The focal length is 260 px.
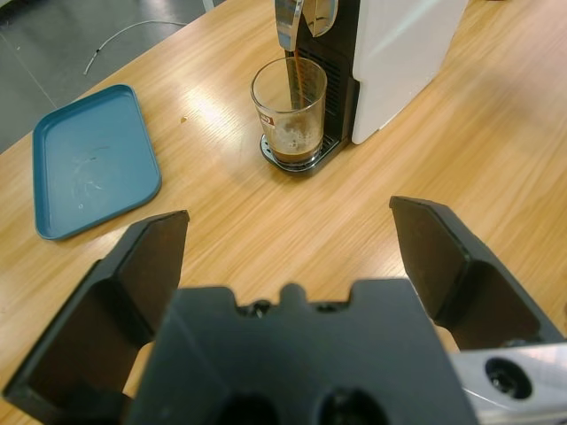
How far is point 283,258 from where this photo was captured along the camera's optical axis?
293mm

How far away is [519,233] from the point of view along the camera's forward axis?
276mm

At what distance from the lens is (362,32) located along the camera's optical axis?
201 mm

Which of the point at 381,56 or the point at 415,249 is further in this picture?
the point at 381,56

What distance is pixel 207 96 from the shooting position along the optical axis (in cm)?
40.4

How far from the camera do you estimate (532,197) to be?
11.39 inches

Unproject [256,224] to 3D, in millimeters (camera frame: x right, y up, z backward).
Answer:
(-39, 6, -312)

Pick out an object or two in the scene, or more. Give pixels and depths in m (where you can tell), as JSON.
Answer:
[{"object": "glass tumbler", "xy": [289, 110]}, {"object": "coffee machine", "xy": [391, 53], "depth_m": 0.244}]

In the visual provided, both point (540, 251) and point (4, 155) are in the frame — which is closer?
point (540, 251)

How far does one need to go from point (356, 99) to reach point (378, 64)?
3.7 cm

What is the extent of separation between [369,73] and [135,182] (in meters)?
0.310

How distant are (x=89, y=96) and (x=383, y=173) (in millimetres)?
467

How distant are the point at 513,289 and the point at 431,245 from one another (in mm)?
29

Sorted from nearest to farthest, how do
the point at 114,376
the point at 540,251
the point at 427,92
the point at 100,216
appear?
the point at 114,376 → the point at 540,251 → the point at 100,216 → the point at 427,92

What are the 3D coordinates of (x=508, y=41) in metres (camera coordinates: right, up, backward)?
(0.336, 0.289, -0.389)

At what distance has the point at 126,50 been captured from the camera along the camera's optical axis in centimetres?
174.5

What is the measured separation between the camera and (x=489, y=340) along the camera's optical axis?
0.229ft

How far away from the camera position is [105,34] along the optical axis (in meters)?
1.858
